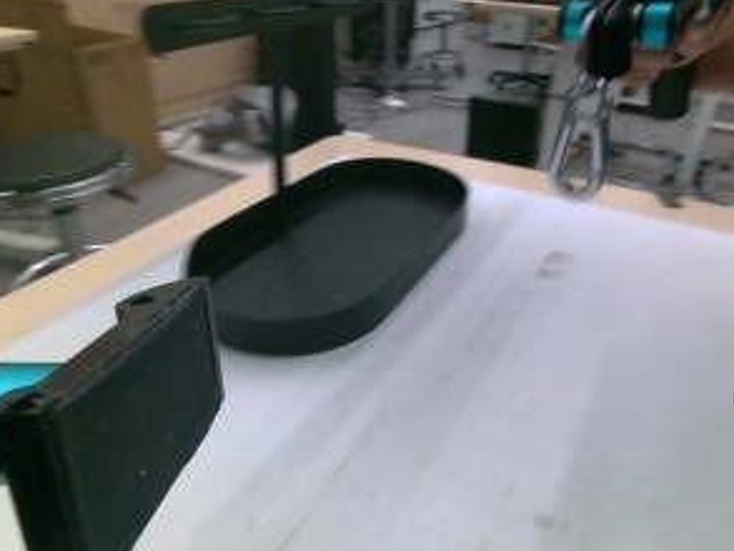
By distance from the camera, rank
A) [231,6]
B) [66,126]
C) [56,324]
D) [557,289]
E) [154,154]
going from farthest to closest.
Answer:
[154,154] > [66,126] > [557,289] > [56,324] > [231,6]

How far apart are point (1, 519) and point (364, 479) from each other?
0.159m

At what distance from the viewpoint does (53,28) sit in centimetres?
175.8

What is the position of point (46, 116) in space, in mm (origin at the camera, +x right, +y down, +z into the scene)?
(-1087, -545, 1952)

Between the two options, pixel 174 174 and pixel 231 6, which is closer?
pixel 231 6

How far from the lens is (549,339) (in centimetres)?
35.4

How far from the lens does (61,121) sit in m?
1.939

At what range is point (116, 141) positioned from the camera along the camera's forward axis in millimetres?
1221

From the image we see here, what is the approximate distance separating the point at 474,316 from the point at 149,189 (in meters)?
1.980

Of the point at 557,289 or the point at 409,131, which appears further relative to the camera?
the point at 409,131

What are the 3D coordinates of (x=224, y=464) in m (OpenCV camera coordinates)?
(-0.069, 0.093, 0.275)

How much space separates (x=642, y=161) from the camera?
2.477m

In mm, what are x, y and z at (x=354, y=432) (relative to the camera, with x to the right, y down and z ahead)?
(-6, 83, 291)

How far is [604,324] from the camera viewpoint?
36.8 cm

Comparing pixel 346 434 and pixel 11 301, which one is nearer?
pixel 346 434

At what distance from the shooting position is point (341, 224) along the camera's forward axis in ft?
1.629

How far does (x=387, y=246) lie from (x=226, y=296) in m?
0.139

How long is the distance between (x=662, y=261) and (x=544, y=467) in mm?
266

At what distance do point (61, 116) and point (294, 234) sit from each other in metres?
1.814

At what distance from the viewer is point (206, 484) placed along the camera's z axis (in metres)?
0.266

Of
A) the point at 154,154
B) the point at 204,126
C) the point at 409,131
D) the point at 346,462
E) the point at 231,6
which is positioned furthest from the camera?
the point at 409,131

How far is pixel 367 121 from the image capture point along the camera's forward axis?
286.3cm

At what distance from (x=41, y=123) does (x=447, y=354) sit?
2.093 meters
